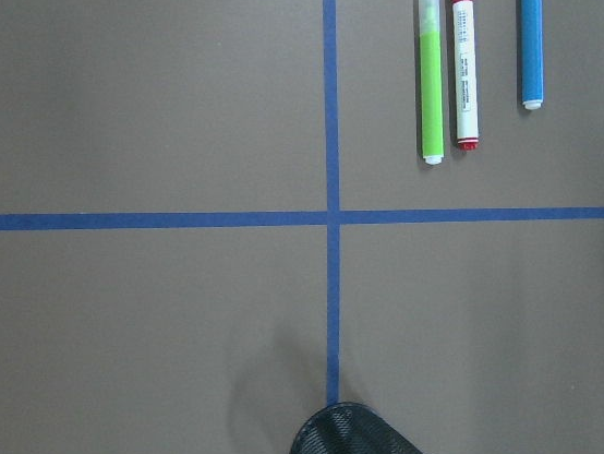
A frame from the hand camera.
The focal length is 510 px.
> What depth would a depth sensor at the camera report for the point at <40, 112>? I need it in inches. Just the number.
11.6
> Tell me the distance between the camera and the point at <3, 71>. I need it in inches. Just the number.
11.3
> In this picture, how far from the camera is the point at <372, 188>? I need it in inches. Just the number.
13.9
